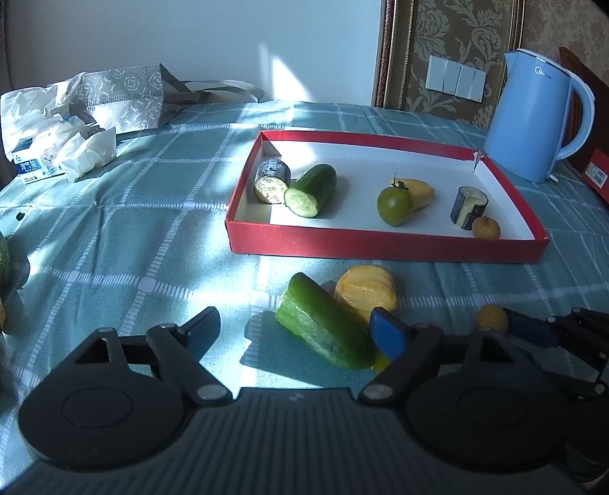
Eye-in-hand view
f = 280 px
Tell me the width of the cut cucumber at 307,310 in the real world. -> 1.2 inches.
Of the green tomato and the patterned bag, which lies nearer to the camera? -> The green tomato.
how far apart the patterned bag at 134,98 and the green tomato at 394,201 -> 18.3 inches.
